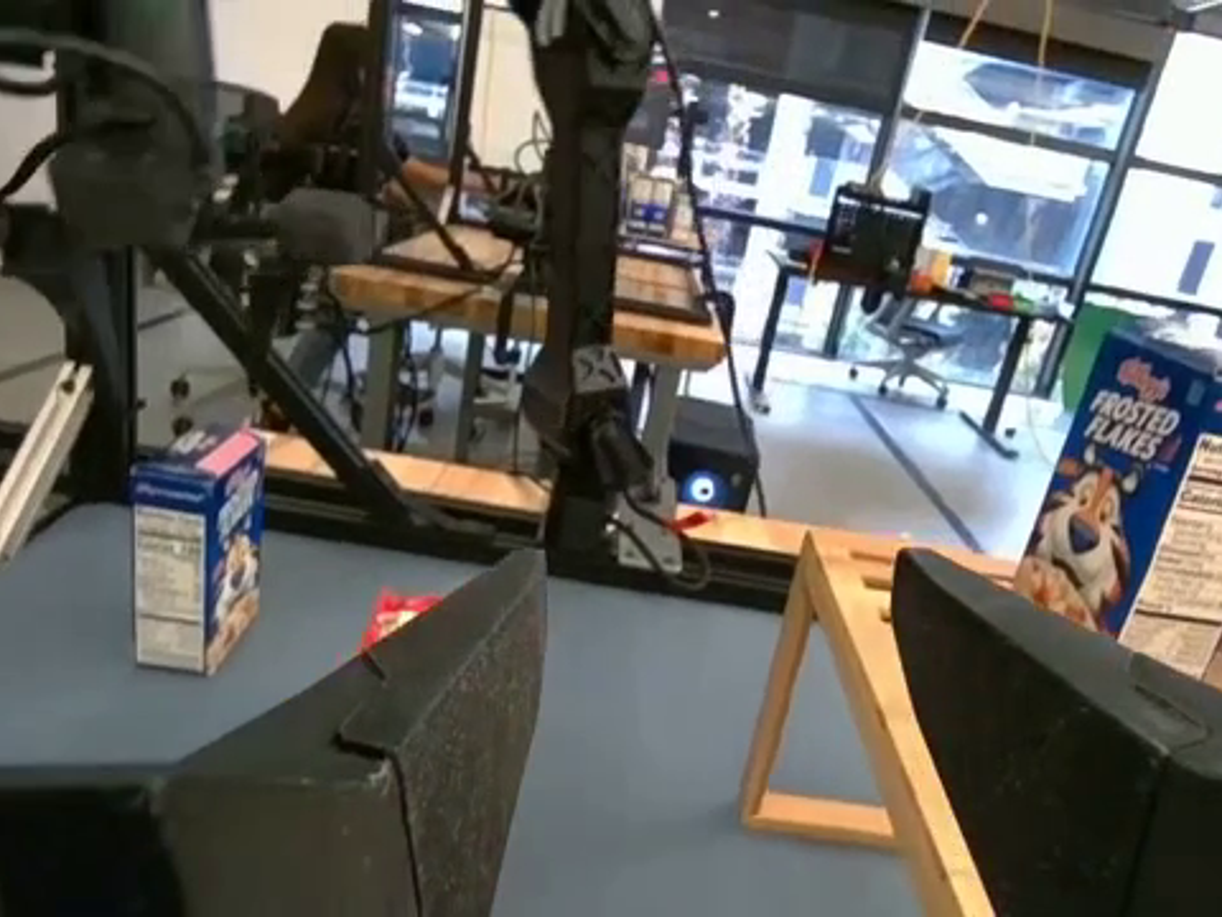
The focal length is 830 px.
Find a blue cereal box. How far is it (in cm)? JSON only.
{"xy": [194, 487], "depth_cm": 42.6}
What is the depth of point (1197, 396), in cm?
26.9
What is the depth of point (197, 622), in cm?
45.1
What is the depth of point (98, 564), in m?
0.547
